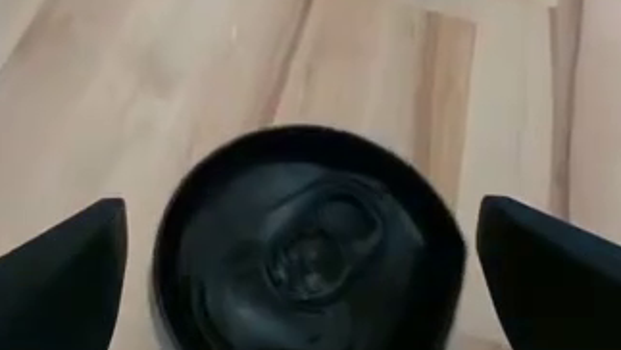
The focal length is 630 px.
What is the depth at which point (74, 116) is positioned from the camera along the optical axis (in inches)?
11.40

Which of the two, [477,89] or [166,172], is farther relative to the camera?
[477,89]

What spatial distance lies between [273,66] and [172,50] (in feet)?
0.176

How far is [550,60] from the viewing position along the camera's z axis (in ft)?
1.160

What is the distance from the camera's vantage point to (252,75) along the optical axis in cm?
31.7

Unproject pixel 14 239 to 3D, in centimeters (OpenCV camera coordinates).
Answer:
(-12.6, 2.7, 25.8)

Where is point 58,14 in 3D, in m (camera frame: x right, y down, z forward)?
(-0.134, -0.085, 0.316)

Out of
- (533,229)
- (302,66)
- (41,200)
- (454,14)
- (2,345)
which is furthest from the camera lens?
(454,14)

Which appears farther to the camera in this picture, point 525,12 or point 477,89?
point 525,12

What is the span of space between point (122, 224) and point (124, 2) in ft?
0.839

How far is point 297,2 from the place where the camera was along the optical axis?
1.133 ft

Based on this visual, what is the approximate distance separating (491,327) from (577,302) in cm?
20.1

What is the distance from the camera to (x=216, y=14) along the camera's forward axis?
1.091 ft

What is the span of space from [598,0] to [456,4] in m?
0.091

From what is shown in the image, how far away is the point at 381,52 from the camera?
33.8cm

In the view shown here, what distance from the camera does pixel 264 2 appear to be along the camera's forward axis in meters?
0.342

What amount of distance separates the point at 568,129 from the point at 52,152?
0.840 feet

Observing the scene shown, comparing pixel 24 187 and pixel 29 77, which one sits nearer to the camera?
pixel 24 187

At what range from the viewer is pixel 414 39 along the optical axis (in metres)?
0.346

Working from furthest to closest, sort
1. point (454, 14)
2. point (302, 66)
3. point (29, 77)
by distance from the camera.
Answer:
1. point (454, 14)
2. point (302, 66)
3. point (29, 77)

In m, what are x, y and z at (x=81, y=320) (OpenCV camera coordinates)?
(-0.031, 0.020, 0.085)

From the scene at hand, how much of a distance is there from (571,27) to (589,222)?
124mm

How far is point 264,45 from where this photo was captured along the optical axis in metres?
0.328
